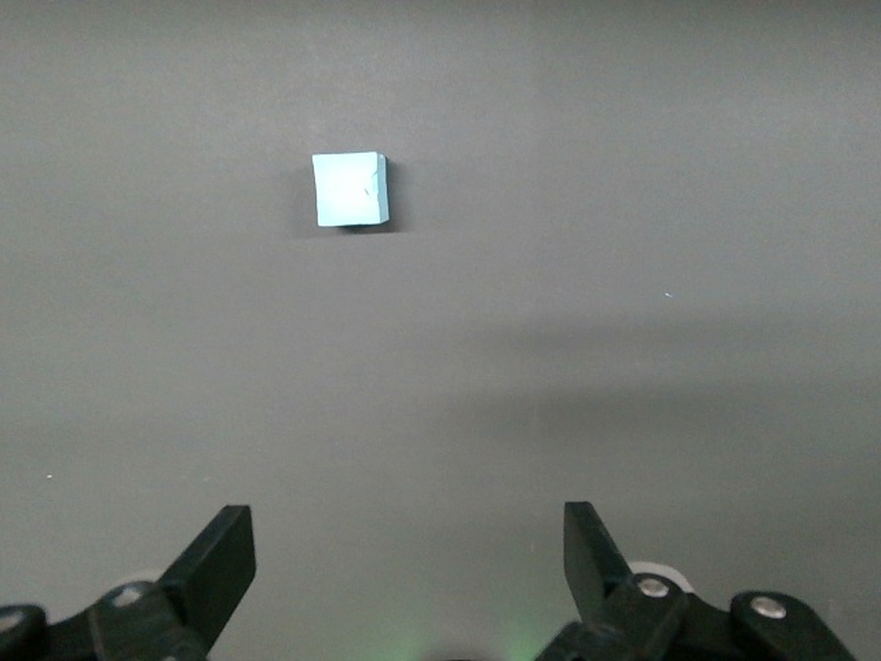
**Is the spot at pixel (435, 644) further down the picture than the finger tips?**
Yes.

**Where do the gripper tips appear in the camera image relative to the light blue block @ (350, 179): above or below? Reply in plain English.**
The gripper tips appear below the light blue block @ (350, 179) in the camera image.

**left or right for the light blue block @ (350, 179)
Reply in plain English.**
left

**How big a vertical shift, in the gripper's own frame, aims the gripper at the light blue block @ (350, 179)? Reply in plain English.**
Should be 174 millimetres up.

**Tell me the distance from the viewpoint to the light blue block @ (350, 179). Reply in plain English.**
Close to 473 millimetres.

